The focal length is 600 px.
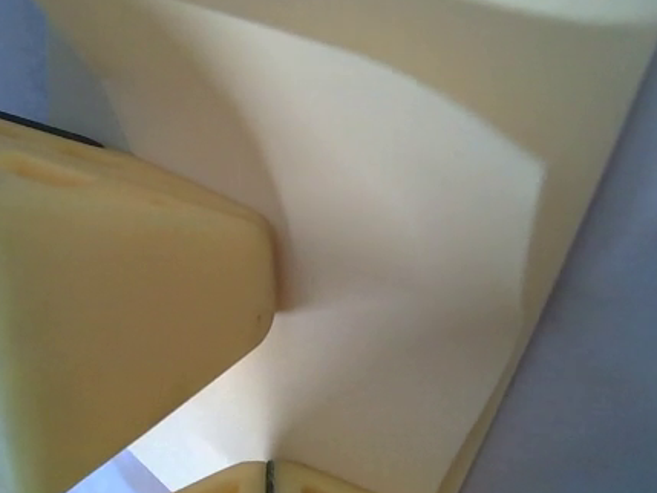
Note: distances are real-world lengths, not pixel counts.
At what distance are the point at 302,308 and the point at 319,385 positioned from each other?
0.011 metres

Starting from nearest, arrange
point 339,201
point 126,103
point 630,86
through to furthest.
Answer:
1. point 630,86
2. point 339,201
3. point 126,103

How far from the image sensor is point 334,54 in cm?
7.0

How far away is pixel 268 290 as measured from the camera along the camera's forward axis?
0.078 m

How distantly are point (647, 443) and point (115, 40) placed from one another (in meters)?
0.088

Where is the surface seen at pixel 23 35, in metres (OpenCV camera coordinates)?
(-0.057, -0.040, 0.109)

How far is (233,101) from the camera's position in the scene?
0.081 meters

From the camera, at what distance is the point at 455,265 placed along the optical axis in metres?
0.067

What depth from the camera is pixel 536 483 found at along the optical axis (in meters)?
0.067

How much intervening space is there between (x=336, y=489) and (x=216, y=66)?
59 mm

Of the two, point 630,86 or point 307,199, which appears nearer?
point 630,86

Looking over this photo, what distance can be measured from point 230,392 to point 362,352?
1.15 inches

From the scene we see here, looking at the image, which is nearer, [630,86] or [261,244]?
[630,86]

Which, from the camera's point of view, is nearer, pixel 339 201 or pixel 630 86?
pixel 630 86

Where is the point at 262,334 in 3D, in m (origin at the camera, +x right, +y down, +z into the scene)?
(-0.009, 0.011, 0.078)

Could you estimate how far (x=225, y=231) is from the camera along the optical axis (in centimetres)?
7.1

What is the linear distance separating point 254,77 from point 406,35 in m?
0.022

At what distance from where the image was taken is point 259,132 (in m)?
0.079

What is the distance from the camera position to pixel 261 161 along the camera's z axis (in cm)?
8.0

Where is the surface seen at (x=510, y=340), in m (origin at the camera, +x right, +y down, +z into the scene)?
(0.019, 0.010, 0.065)

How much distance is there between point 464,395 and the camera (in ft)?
0.230

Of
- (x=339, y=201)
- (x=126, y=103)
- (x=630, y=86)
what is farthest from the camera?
(x=126, y=103)

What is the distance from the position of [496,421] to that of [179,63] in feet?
0.206
